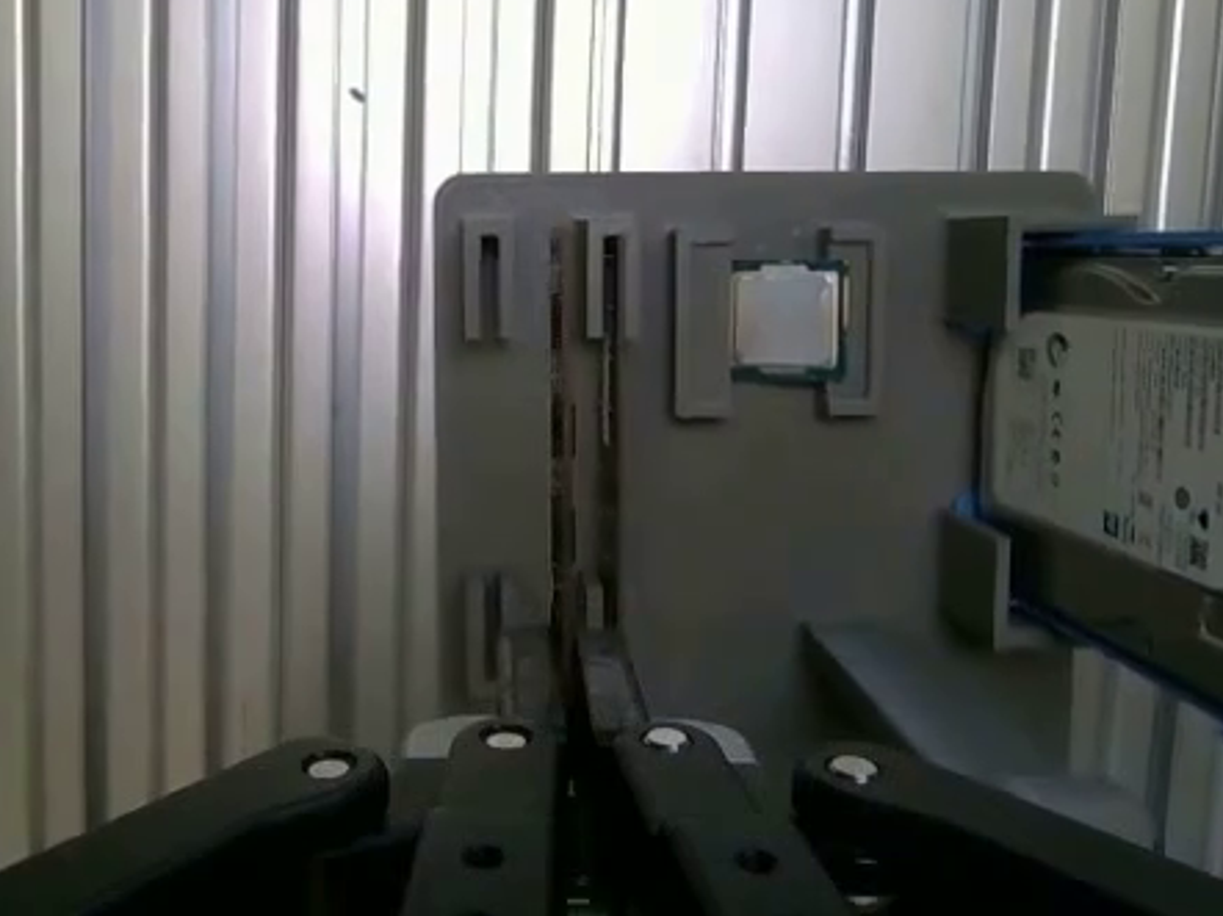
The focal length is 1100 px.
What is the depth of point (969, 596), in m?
0.330
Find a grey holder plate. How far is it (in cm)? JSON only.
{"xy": [701, 543], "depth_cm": 34.6}
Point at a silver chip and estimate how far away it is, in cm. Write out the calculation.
Position in the image: (789, 314)
Endpoints: (783, 376), (788, 260)
Apparent size = sqrt((788 - 783)^2 + (376 - 260)^2) = 116 px
Physical size ≈ 3.5 cm
Depth = focal length * physical size / apparent size = 1100 * 3.5 / 116 = 33.2 cm
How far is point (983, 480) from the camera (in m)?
0.340
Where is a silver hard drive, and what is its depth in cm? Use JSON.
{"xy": [1144, 449], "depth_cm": 26.3}
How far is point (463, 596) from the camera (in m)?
0.346
